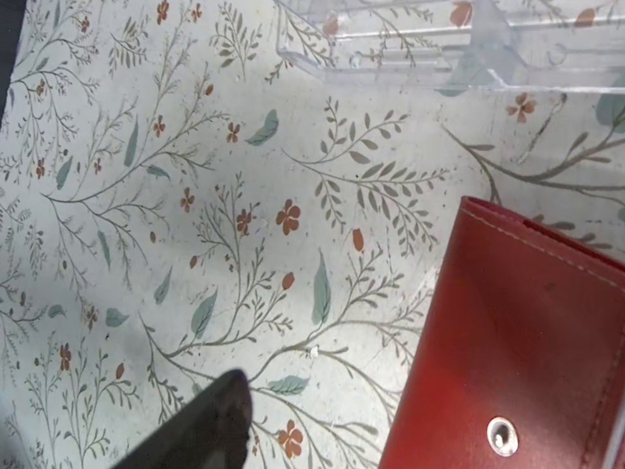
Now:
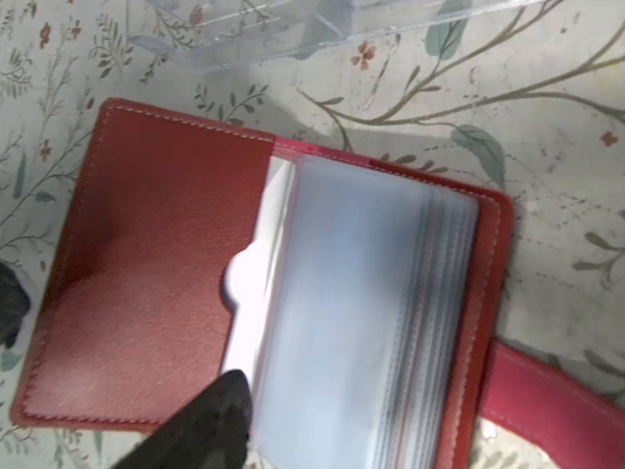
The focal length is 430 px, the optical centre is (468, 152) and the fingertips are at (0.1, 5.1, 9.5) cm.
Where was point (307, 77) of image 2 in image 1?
[454, 115]
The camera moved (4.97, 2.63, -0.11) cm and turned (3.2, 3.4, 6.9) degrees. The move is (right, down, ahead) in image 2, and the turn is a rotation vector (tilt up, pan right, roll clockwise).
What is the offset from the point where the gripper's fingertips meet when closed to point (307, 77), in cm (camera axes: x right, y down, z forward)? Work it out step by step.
In image 1: (454, 115)
Lens distortion: small
Corrected for the turn = (454, 115) rotated by (-3.2, -3.4, -6.9) degrees = (426, 142)
Disparity in x = 426 - 307 = 119 px
Pixels from centre = 426 - 468 = -42 px
Depth = (focal length · move right - pixels from centre · move ahead) / disparity = (430 · 4.97 - (-42) · (-0.11)) / 119 = (2137.1 - 4.62) / 119 = 2132.48 / 119 = 17.9 cm
Right of the camera ≈ -6.7 cm
Down from the camera ≈ -2.9 cm
Offset = (right, down, depth) - fingertips = (-6.7, -2.9, 17.9) - (0.1, 5.1, 9.5) = (-6.8, -8.0, 8.4) cm
Is that point where the fingertips would close? no
